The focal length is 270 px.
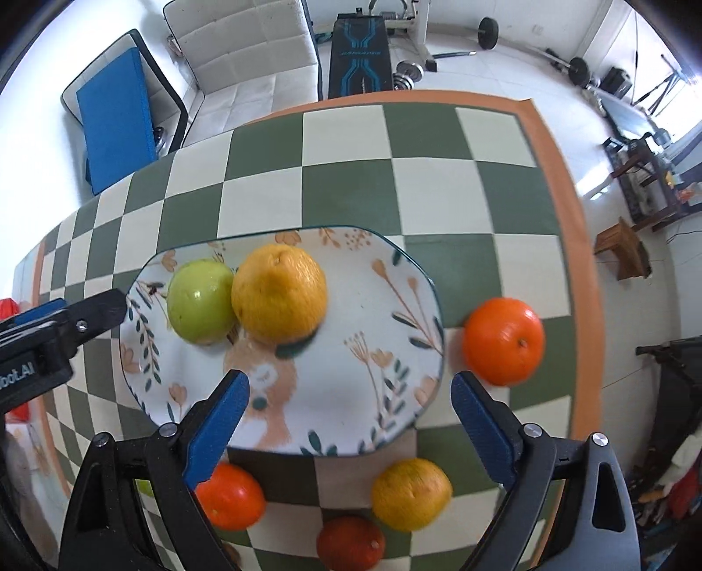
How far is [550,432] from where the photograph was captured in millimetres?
170

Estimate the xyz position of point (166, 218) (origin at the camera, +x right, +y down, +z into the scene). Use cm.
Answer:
(-18.7, -8.2, 22.4)

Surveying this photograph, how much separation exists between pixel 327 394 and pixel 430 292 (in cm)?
10.0

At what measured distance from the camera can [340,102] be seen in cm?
22.9

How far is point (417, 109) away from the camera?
21.8 cm

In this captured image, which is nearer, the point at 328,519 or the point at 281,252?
the point at 281,252

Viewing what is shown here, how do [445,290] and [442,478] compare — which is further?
[445,290]

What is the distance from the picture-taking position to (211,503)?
0.140 meters

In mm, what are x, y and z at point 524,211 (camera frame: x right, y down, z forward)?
(159, -77, 198)

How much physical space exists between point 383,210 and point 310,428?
174mm

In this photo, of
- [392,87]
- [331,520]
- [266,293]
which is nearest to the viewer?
[266,293]

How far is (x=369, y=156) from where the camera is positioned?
0.214 m

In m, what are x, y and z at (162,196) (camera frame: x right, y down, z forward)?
(-0.203, -0.111, 0.229)

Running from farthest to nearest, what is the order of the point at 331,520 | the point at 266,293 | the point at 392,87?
the point at 392,87 → the point at 331,520 → the point at 266,293

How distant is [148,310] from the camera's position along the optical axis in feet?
0.652

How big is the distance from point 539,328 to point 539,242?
0.096 metres

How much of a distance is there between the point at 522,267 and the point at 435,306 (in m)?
0.099

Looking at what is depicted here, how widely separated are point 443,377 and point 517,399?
7.2 cm

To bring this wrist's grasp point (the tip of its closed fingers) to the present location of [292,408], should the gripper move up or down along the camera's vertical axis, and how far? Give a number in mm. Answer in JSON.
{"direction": "down", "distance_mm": 44}

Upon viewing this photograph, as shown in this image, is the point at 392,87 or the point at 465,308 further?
the point at 392,87

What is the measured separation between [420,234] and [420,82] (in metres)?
1.388

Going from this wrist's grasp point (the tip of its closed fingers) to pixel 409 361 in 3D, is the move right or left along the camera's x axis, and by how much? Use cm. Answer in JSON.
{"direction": "right", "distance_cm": 4.0}

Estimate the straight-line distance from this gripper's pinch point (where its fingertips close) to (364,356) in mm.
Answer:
57

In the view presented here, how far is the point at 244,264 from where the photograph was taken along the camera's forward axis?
14.8 centimetres

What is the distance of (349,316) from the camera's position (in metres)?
0.190

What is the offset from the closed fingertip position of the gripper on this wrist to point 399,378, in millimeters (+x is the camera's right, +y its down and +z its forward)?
(34, 18, 47)

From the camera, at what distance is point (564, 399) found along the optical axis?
0.568ft
